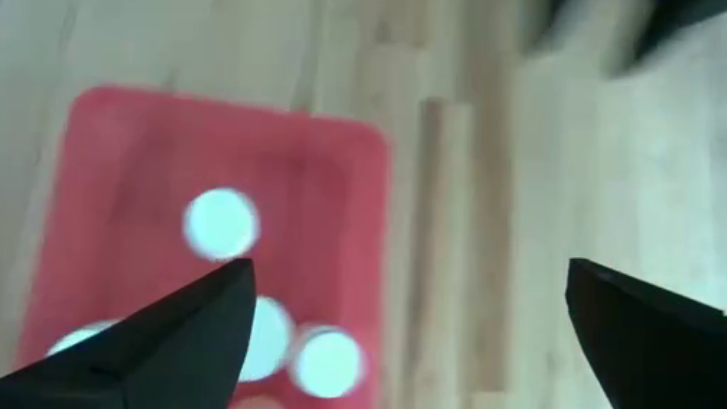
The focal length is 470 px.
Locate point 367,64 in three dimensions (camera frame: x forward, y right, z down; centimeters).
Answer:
(37.8, 0.4, -11.4)

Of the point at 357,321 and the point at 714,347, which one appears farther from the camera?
the point at 357,321

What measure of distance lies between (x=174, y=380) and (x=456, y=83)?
36.3 cm

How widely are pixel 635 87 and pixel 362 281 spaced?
32.2cm

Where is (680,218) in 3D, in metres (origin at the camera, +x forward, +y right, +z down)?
(0.422, 0.292, 0.013)

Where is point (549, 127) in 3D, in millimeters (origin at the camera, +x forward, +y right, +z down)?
(407, 164, -68)

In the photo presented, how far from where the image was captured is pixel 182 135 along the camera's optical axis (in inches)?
13.12

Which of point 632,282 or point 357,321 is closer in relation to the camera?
point 632,282

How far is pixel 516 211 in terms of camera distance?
15.17 inches

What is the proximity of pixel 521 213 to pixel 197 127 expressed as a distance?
0.261 metres

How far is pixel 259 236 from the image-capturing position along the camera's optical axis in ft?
1.102

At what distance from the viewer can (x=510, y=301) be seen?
37.1 centimetres

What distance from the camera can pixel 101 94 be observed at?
0.885ft

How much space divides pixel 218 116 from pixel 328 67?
0.114 m

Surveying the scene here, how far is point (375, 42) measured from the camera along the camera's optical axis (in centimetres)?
38.2

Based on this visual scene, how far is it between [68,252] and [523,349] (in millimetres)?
333

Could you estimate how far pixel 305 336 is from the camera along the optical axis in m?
0.283

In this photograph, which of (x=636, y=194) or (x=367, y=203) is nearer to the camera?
(x=367, y=203)

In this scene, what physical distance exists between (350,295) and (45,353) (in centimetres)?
19.6

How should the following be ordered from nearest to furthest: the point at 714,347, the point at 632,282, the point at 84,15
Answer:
1. the point at 714,347
2. the point at 632,282
3. the point at 84,15

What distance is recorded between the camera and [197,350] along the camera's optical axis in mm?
78

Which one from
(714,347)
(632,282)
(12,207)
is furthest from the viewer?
(12,207)

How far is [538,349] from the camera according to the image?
0.369 m
